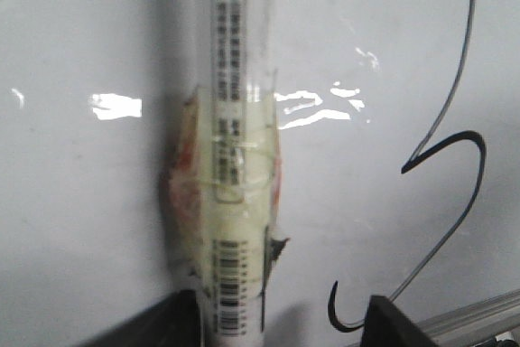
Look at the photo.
<question>Give the depth of the marker at column 235, row 226 relative to the camera. (Unit: inches) No need to be exact.</question>
<answer>Roughly 4 in.</answer>
<question>Camera frame question: should the TCP go up or down to point at the marker at column 235, row 226?</question>
<answer>Up.</answer>
